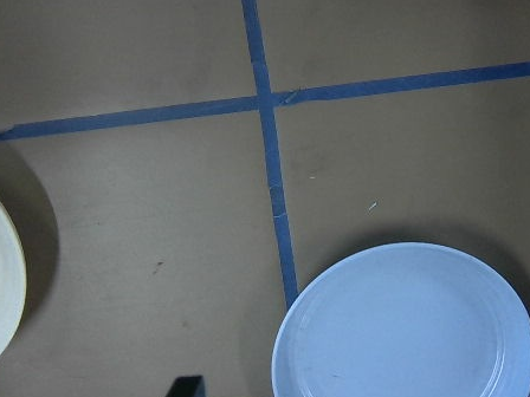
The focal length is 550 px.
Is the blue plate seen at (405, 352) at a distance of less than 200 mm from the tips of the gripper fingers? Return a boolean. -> False
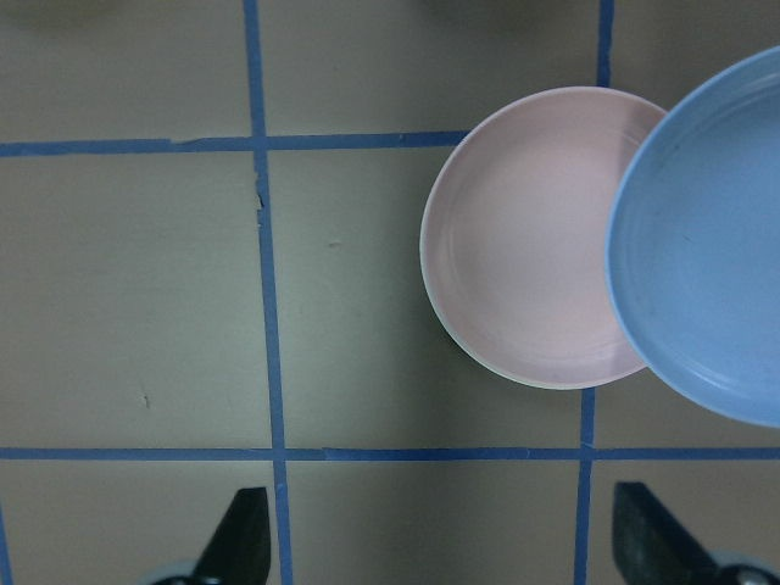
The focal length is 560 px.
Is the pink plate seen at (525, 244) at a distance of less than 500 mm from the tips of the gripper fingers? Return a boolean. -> True
